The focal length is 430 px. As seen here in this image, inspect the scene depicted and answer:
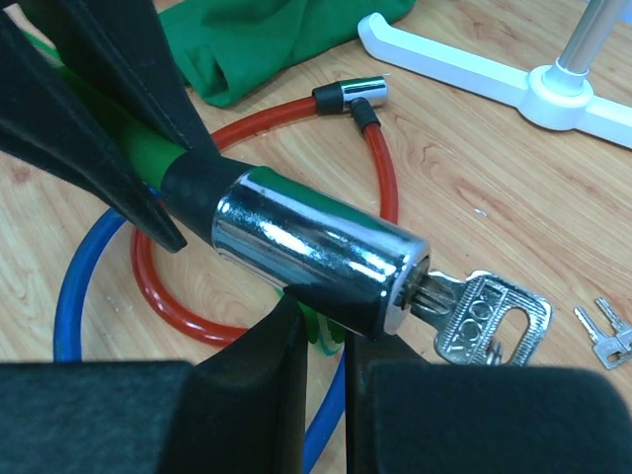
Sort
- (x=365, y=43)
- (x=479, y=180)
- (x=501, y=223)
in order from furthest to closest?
(x=365, y=43)
(x=479, y=180)
(x=501, y=223)

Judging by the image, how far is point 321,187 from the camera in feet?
1.035

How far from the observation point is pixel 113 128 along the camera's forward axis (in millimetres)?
104

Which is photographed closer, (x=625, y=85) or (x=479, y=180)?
(x=479, y=180)

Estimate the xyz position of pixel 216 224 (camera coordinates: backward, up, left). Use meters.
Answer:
(-0.087, 0.002, 0.020)

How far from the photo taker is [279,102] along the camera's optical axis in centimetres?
36.3

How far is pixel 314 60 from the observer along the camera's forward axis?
0.394m

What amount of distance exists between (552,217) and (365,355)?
0.926ft

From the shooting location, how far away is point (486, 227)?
299mm

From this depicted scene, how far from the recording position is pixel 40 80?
8.1 cm

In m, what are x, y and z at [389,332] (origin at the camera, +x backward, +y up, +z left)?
(-0.078, -0.018, -0.014)

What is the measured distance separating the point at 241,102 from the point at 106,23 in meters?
0.286

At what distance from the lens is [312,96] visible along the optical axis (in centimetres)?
34.6

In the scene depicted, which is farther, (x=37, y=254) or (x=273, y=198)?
(x=37, y=254)

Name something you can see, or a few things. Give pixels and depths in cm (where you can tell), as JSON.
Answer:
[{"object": "worktop", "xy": [525, 217], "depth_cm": 30.4}, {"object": "green cable", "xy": [129, 139]}, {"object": "chrome lock barrel", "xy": [318, 247], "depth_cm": 7.8}]

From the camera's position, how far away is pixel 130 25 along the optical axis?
87 millimetres

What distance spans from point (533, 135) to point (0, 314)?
404 millimetres

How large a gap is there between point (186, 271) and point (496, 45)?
0.373 m
